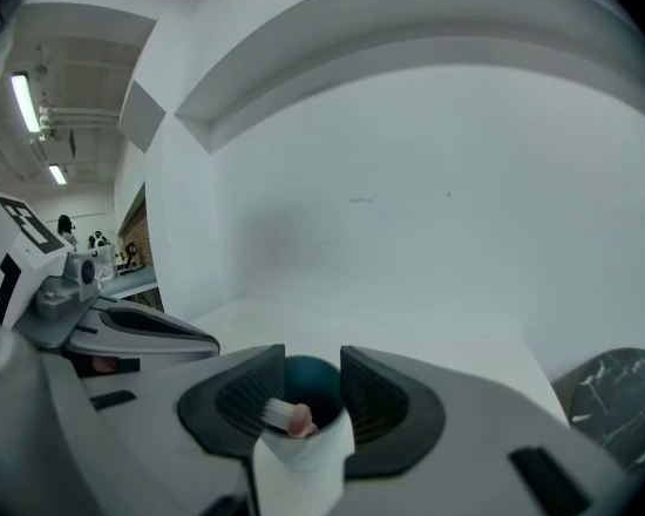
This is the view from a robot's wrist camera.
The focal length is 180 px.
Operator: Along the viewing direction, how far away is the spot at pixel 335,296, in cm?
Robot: 43.7 cm
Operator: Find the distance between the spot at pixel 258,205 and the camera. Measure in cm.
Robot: 48.8 cm
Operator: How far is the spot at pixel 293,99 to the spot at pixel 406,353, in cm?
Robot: 63.5 cm
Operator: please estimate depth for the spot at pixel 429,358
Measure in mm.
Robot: 288 mm
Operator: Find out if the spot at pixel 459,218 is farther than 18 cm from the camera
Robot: yes
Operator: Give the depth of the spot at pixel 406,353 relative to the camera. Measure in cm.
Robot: 30.8 cm
